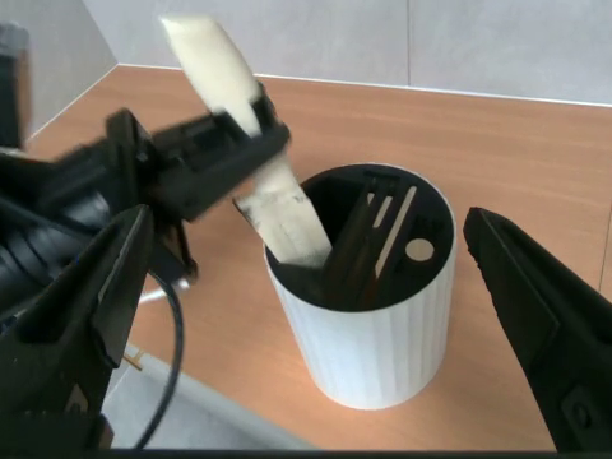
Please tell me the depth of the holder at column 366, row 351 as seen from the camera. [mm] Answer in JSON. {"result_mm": 338}
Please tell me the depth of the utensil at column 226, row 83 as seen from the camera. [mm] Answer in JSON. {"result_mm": 246}
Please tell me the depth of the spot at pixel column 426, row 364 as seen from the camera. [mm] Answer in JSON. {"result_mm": 394}
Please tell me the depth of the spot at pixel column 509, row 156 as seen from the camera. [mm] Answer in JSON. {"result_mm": 631}
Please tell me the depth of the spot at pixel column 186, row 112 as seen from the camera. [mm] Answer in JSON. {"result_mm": 919}
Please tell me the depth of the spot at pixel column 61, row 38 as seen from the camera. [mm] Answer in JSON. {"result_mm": 912}
